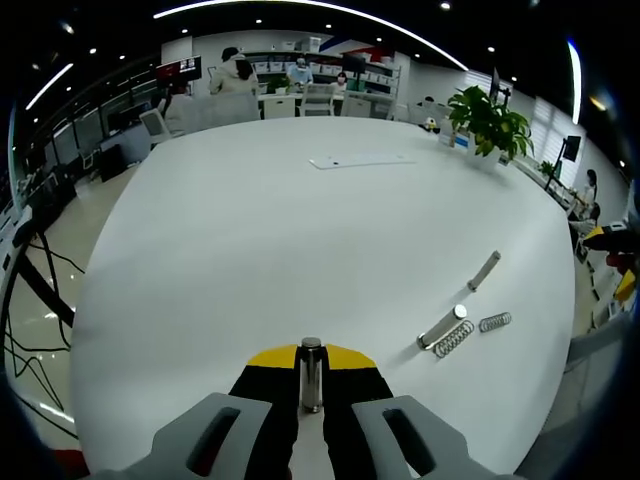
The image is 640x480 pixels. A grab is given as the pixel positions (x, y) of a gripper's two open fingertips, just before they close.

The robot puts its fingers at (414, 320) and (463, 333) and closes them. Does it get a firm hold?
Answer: Yes

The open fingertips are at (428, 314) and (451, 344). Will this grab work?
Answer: Yes

